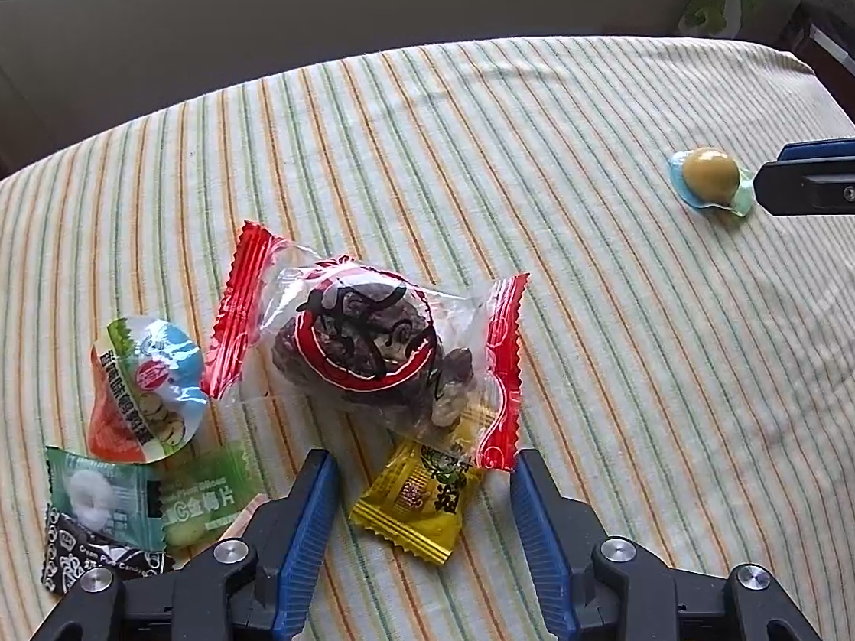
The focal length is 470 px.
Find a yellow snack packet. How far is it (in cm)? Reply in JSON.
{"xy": [414, 502], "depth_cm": 11.4}
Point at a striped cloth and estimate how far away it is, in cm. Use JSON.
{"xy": [775, 392], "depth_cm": 14.2}
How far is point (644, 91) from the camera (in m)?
0.198
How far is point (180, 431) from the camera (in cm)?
11.0
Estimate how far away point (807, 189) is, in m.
0.110
